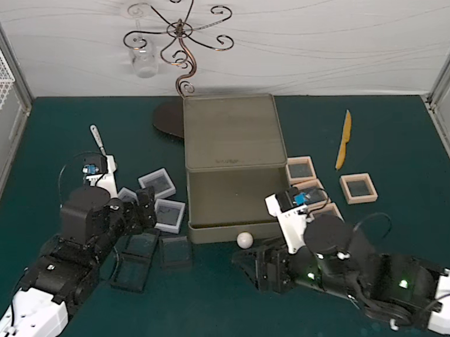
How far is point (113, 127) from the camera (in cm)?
117.1
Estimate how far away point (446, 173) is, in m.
1.093
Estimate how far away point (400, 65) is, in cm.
118.5
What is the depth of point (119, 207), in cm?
71.2
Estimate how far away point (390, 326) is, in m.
0.513
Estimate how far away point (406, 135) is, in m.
1.170
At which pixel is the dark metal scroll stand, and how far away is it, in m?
(176, 52), 0.860 m
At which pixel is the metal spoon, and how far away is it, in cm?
(94, 129), 116.0 cm
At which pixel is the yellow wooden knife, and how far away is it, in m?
(347, 120), 1.193 m
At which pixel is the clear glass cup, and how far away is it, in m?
(144, 67), 1.055 m
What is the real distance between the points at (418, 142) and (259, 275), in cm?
72.5
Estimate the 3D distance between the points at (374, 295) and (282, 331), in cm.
35.1
